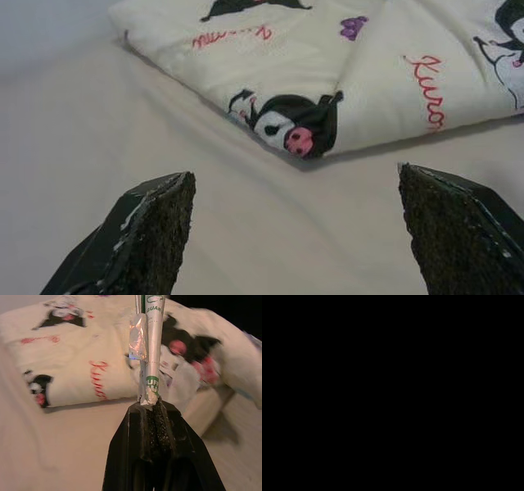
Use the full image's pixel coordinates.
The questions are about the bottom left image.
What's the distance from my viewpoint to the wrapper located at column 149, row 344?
~103mm
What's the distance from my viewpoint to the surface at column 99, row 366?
~426mm
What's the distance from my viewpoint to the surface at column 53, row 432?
~435mm
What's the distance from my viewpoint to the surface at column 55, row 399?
~422mm
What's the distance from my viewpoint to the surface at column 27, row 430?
~446mm
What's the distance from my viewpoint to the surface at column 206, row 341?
~428mm
